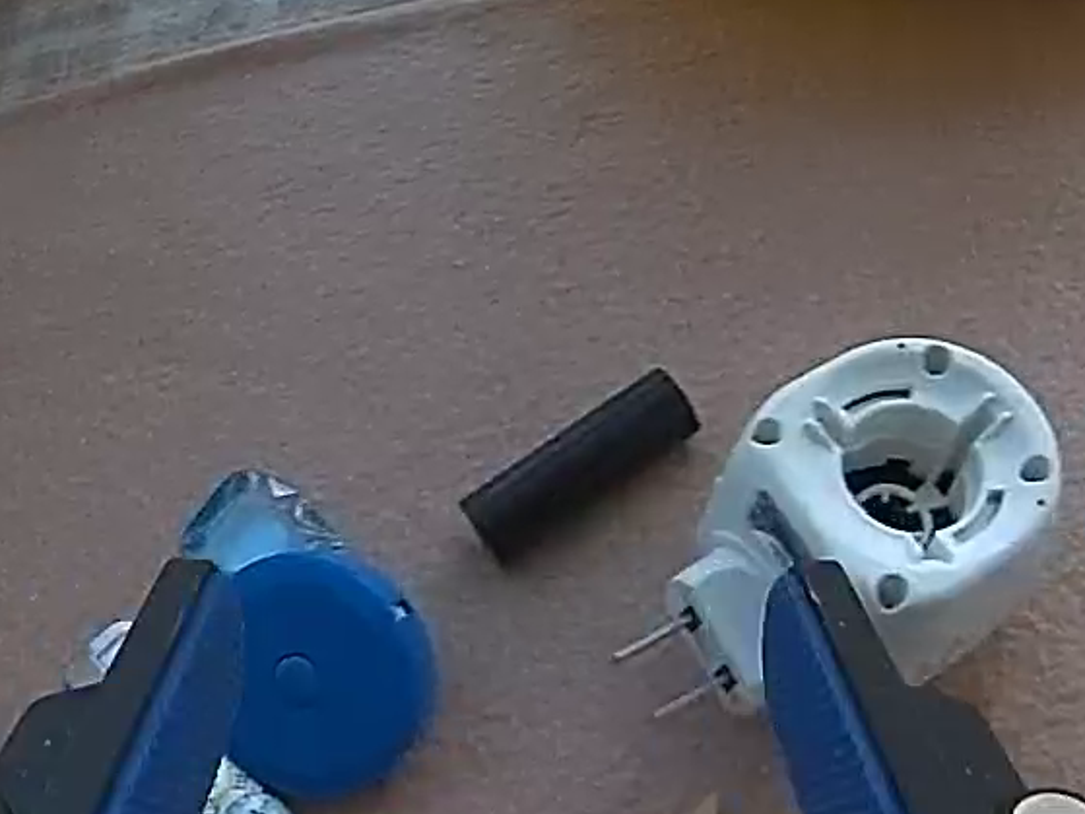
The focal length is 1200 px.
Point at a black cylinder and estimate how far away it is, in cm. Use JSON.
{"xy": [649, 414], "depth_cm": 24.8}
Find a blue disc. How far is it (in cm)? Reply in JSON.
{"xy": [336, 704], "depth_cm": 22.3}
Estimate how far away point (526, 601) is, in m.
0.25
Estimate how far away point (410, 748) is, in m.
0.23
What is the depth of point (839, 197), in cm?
28.4
